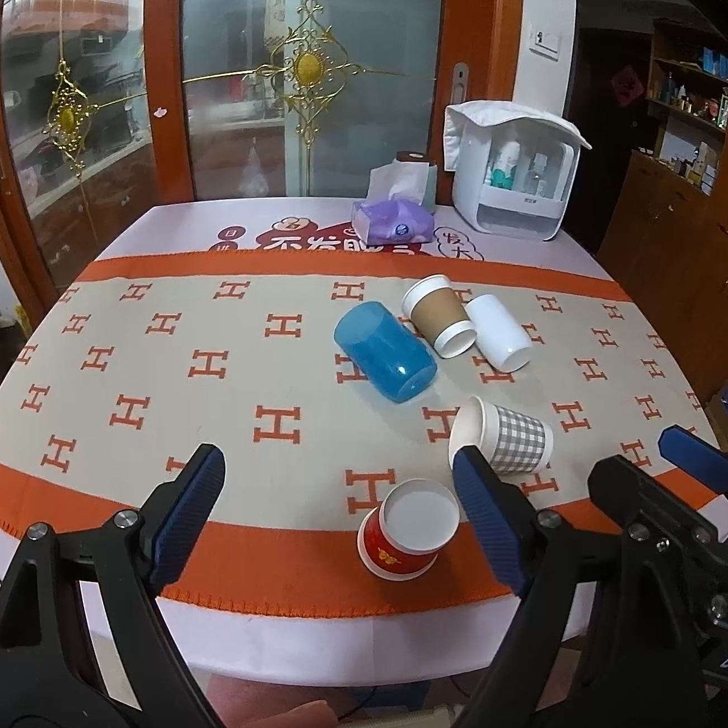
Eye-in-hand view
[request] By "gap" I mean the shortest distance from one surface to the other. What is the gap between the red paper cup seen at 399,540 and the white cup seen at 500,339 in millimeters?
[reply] 205
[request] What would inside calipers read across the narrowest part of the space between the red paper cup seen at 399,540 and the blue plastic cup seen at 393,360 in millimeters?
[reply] 124
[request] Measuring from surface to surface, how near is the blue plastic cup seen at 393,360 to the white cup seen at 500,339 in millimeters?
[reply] 83
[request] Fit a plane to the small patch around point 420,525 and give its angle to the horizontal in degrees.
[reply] 2
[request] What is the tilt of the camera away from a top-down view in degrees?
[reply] 43
